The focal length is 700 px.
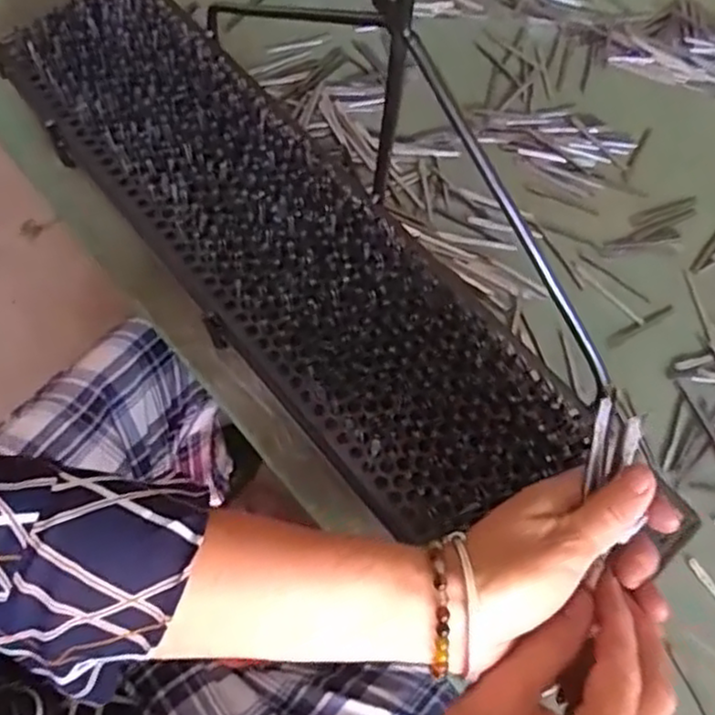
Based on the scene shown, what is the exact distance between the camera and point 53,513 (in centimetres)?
29.7

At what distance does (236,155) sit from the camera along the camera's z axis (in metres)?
0.500

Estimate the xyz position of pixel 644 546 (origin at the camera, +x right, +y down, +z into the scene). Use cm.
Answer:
(13.5, 8.8, 34.3)

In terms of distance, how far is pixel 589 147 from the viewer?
61.6cm

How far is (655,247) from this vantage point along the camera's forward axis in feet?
1.918

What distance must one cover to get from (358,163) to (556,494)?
369mm

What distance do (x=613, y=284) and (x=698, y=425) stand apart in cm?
12.5

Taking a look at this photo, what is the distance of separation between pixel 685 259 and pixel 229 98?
0.390m

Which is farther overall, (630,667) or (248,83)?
(248,83)

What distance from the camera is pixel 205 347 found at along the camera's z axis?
0.533 m

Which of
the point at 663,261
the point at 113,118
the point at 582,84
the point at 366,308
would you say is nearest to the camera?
the point at 366,308

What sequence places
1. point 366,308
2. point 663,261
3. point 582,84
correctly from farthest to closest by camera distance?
point 582,84
point 663,261
point 366,308

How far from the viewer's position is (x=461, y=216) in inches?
22.97

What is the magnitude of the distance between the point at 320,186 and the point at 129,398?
9.93 inches

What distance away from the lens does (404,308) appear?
455 mm

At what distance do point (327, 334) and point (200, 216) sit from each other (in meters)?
0.127

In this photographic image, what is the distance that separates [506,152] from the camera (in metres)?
0.613

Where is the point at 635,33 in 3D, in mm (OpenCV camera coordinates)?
(271, -317, 668)

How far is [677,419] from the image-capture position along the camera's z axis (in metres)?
0.529

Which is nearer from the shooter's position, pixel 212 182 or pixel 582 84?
pixel 212 182

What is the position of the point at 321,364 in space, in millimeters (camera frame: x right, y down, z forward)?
(-23, 3, 452)

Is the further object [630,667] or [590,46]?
[590,46]

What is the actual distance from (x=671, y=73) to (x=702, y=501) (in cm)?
39.9
